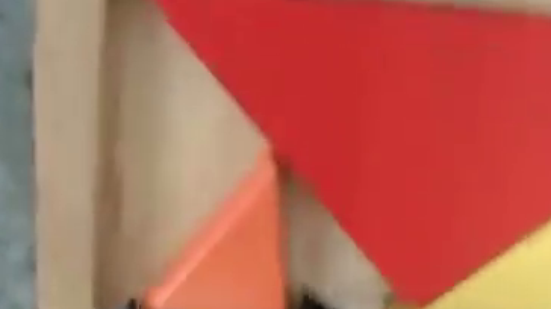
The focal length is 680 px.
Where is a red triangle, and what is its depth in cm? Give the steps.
Location: (445, 127)
Endpoints: (399, 296), (428, 5)
Apparent span = sqrt((428 - 399)^2 + (296 - 5)^2) = 292 px
Physical span: about 4.9 cm
Depth = focal length * physical span / apparent span = 680 * 4.9 / 292 = 11.4 cm
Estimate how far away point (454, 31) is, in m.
0.104
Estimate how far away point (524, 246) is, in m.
0.118
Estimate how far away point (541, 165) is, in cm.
11.2
